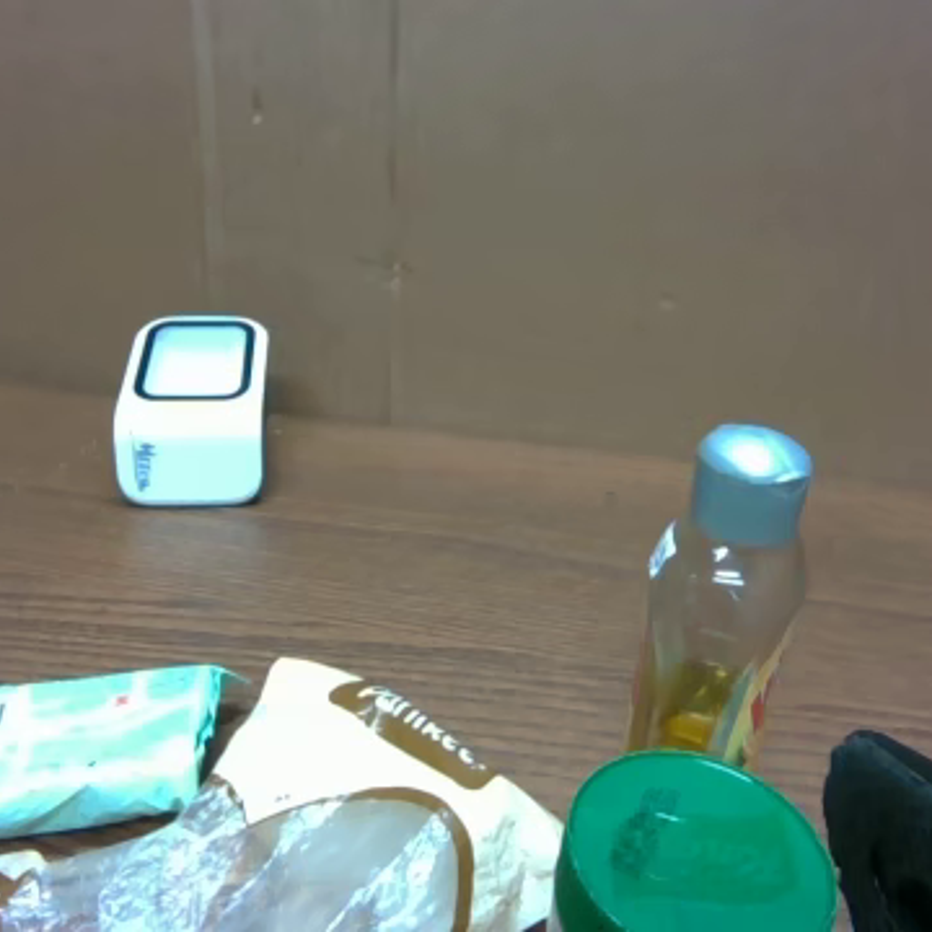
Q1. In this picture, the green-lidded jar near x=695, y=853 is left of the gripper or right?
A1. The green-lidded jar near x=695, y=853? right.

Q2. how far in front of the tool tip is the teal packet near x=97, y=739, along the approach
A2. I'd say 16.8 centimeters.

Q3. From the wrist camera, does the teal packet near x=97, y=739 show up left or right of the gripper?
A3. Easy: left.

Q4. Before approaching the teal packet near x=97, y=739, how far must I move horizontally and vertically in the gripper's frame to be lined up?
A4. The alignment correction needed for the teal packet near x=97, y=739 in the tool frame is 12.3 centimeters left and 15.2 centimeters down.

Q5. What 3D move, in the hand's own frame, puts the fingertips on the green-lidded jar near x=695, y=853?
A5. Shift 6.6 centimeters right, 10.2 centimeters down and 7.6 centimeters forward.

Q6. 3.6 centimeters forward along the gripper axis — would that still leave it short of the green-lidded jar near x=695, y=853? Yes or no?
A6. Yes.

